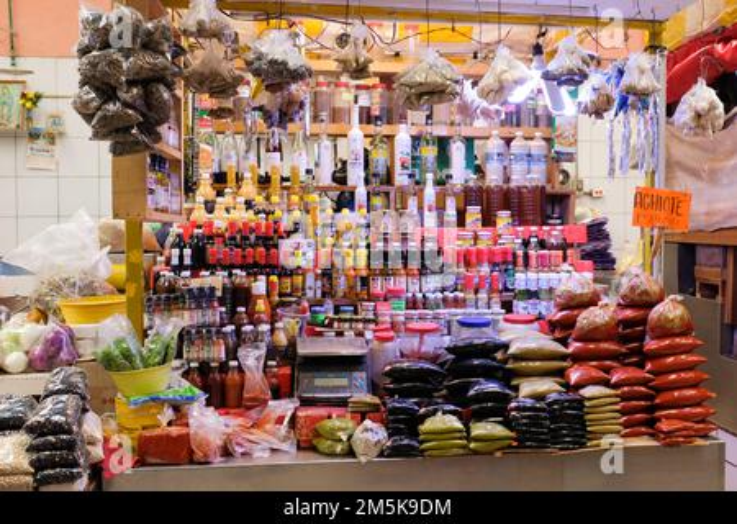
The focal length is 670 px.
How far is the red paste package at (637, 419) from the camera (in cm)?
238.3
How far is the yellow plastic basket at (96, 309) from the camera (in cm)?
277.0
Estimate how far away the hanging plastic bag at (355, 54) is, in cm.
280.0
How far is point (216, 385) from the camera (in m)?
2.607
